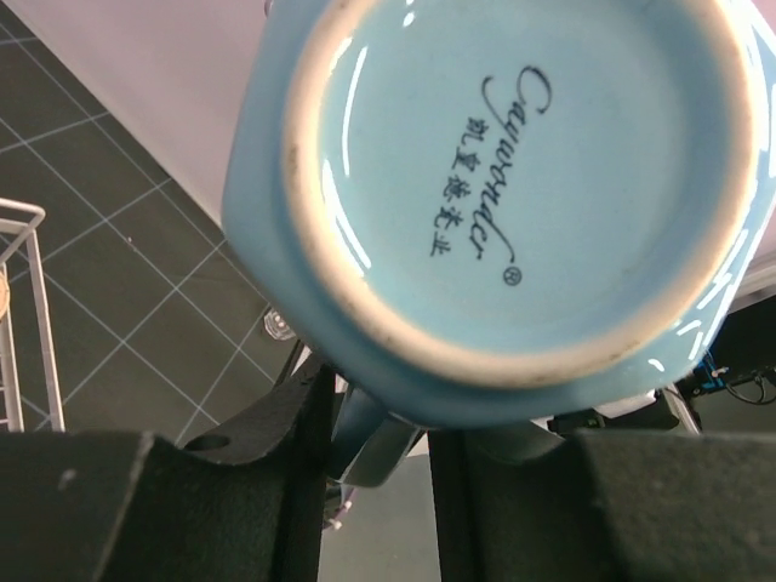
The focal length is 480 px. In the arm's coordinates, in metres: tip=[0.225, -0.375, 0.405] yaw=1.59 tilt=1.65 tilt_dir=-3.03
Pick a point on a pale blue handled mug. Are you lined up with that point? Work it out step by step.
Pale blue handled mug: pixel (500, 203)
Where the gripper would land, going straight down: left of the picture
Error right in the picture: about -0.046 m, ignoring height (the point only appears right of the landing spot because of the viewpoint)
Error up in the picture: about -0.036 m
Picture right, in the arm's axes = (cos(yaw), sin(yaw)) = (cos(1.59), sin(1.59)) = (-0.019, 1.000)
Picture up, in the arm's axes = (-sin(yaw), cos(yaw)) = (-1.000, -0.019)
Move = error right * picture right + error up * picture up = -0.046 * (-0.019, 1.000) + (-0.036) * (-1.000, -0.019) = (0.037, -0.045) m
New position = tip + move = (0.225, -0.375) + (0.037, -0.045) = (0.262, -0.420) m
Distance to move = sqrt(0.037^2 + (-0.045)^2) = 0.058 m
Lined up (within 0.02 m)? 0.058 >= 0.02, so no
